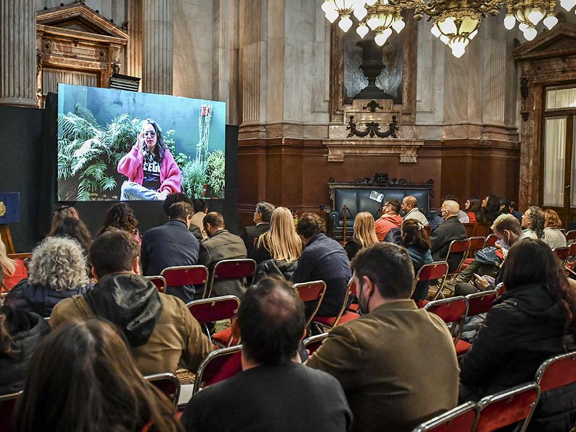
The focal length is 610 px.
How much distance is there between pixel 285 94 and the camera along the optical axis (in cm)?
1208

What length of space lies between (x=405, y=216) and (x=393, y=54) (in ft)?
17.1

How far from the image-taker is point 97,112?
8.85 meters

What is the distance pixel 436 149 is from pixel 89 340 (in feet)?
38.3

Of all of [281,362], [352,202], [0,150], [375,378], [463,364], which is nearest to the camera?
[281,362]

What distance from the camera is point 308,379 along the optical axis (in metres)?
1.65

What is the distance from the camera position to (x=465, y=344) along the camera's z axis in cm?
387

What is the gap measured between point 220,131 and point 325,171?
2552 millimetres

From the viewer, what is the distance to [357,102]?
40.4 feet

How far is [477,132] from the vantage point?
12224 mm

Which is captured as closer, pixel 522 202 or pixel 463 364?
pixel 463 364

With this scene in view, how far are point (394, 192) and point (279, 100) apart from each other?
2872mm

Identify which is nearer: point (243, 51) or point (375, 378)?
point (375, 378)

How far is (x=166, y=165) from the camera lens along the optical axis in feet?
32.2

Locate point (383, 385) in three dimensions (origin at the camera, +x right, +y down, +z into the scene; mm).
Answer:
(314, 561, 2048)

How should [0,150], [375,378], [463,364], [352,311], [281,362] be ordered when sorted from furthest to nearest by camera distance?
[0,150], [352,311], [463,364], [375,378], [281,362]

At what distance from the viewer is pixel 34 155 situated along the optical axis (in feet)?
28.5

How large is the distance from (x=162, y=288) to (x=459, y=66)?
9.74 m

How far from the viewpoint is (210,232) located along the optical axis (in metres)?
5.55

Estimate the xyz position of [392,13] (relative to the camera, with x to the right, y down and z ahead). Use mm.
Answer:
(1221, -2378, 7261)

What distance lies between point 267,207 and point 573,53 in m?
8.28

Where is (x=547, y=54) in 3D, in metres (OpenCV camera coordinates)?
(4.97, -3.10, 12.03)

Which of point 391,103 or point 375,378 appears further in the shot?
point 391,103
